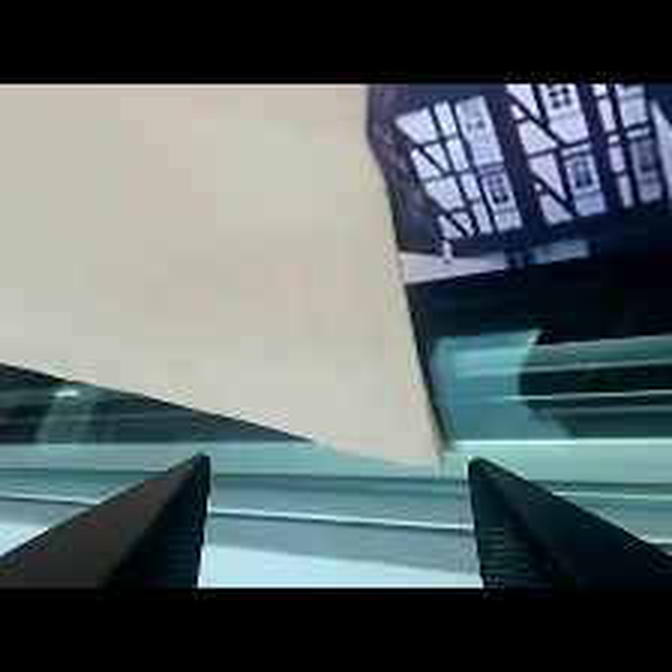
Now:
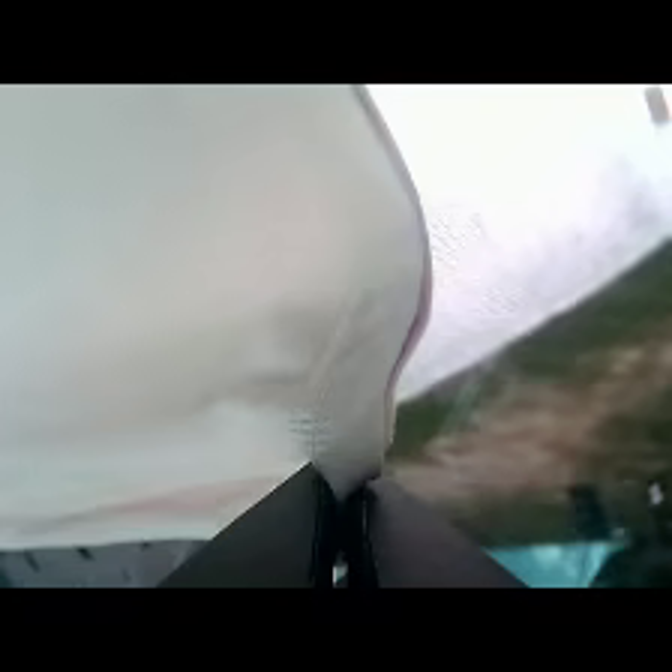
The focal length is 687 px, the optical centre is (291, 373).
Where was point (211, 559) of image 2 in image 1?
on the gripper
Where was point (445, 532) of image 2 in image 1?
on the gripper
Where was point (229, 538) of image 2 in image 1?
on the gripper
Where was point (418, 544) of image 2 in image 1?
on the gripper
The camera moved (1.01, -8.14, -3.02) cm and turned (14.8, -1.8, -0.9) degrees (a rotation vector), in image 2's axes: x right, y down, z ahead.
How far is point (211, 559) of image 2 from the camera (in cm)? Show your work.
Match in image 1: it moves with the camera, so can't triangulate
Depth: about 10.9 cm
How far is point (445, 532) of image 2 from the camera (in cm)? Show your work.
Match in image 1: it moves with the camera, so can't triangulate
Depth: about 12.3 cm
